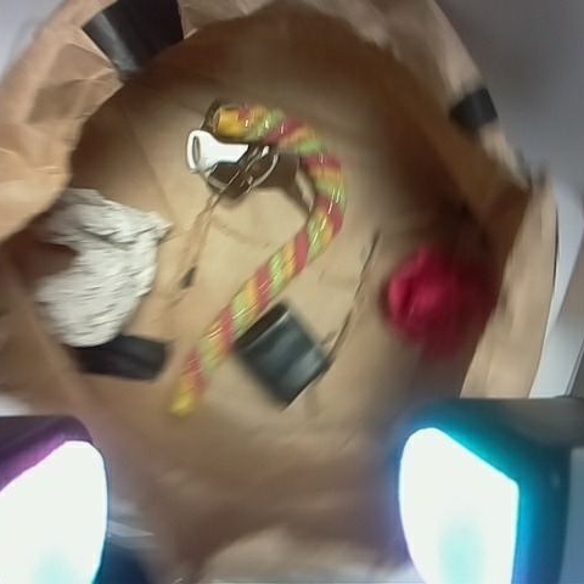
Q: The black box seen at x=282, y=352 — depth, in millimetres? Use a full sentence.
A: The depth of the black box seen at x=282, y=352 is 229 mm.
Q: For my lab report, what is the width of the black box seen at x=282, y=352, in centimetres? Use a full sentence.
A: In reality, the black box seen at x=282, y=352 is 4.1 cm wide.
